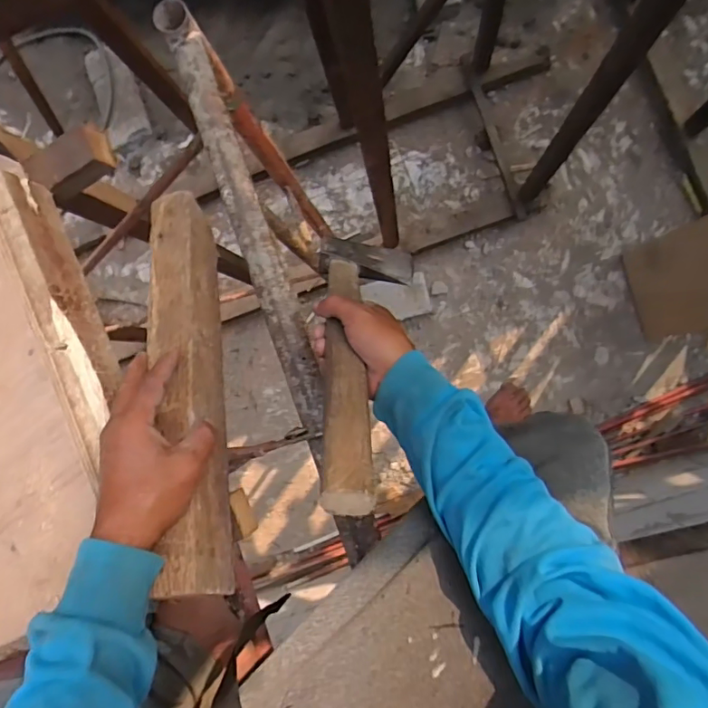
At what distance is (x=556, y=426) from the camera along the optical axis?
465 millimetres

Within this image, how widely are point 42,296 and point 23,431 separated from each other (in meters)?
0.11

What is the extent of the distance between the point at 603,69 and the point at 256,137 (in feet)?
3.54

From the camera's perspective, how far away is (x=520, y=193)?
2369mm

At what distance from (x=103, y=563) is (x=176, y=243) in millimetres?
305

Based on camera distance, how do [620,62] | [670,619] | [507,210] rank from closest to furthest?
[670,619]
[620,62]
[507,210]

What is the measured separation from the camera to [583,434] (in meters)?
0.46

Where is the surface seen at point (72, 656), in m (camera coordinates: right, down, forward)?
(-0.164, 0.177, 0.296)

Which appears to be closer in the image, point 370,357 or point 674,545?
point 370,357

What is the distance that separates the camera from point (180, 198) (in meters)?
0.54

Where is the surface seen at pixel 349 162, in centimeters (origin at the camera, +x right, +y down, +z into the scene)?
(-2.0, -95.2, 252.4)

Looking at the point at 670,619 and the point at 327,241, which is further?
the point at 327,241

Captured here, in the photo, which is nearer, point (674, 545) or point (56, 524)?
point (56, 524)

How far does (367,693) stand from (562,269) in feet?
8.00

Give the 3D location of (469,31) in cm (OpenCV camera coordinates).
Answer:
(56.4, -157.6, 248.1)

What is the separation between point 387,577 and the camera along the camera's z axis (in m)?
0.42

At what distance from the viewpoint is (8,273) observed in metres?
0.43

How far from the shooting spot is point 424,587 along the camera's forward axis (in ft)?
1.36

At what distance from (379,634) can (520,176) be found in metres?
2.49

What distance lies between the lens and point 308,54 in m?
2.50

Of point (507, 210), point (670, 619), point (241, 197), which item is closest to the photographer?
point (670, 619)

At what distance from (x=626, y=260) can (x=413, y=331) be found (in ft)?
3.59

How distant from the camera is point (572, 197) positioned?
2.49 m
